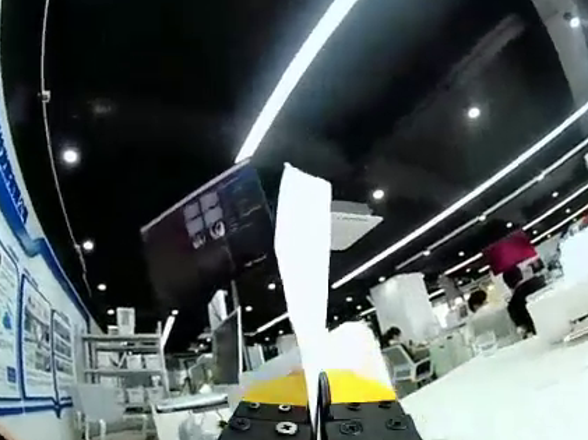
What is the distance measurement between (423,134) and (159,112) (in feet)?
8.671

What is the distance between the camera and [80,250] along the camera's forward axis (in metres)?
3.428

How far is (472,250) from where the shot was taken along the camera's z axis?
18.725 feet

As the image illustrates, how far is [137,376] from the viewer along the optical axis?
12.653 ft

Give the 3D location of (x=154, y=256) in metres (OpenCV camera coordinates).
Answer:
(-0.561, 0.137, 1.079)

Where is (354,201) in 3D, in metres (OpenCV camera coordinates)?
(0.771, -0.238, 3.743)

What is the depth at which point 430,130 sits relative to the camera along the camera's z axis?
2.849m

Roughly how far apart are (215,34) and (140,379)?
4998mm

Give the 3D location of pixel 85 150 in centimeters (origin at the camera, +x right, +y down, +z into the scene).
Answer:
(-202.2, -70.4, 227.5)

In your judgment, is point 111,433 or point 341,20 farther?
point 111,433

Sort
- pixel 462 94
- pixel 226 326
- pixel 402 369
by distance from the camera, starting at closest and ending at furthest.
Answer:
pixel 226 326 < pixel 462 94 < pixel 402 369

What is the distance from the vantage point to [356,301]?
237.61 inches

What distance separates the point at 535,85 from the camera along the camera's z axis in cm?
222.8

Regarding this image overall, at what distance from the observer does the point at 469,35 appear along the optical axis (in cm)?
185.9

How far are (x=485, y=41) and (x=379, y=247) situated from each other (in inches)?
145.77

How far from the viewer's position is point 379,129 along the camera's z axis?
280.2 centimetres

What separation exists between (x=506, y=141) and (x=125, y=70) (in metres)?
4.244

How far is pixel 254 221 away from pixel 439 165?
125.55 inches

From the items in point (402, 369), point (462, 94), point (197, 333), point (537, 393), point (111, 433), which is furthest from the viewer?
point (197, 333)

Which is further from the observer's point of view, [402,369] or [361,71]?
[402,369]

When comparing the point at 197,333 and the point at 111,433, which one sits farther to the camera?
the point at 197,333

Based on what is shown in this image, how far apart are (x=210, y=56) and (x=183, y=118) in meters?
0.624

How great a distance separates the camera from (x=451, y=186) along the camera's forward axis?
3.726 metres
